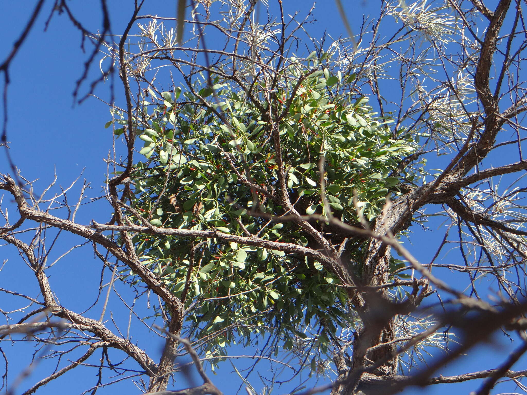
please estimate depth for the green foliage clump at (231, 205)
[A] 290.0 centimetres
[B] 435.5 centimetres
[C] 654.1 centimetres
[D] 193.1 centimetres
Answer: [D] 193.1 centimetres
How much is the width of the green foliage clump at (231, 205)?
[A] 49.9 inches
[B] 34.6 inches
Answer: [B] 34.6 inches
